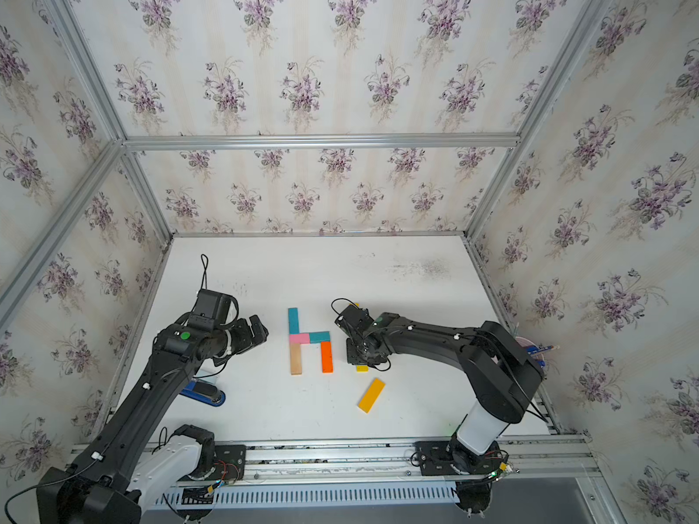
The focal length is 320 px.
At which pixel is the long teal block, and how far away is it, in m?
(294, 328), 0.969 m
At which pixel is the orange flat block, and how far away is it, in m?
(327, 367), 0.891 m
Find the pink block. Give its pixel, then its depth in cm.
(301, 338), 94.2 cm
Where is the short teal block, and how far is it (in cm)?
(316, 337), 94.2 cm
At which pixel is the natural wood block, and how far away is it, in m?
(295, 353), 0.916 m
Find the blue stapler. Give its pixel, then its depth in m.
(207, 394), 0.804 m
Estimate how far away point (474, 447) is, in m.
0.627
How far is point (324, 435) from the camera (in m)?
0.788
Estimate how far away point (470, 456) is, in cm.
64.8
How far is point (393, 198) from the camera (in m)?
1.164
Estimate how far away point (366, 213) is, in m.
1.219
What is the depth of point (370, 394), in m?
0.855
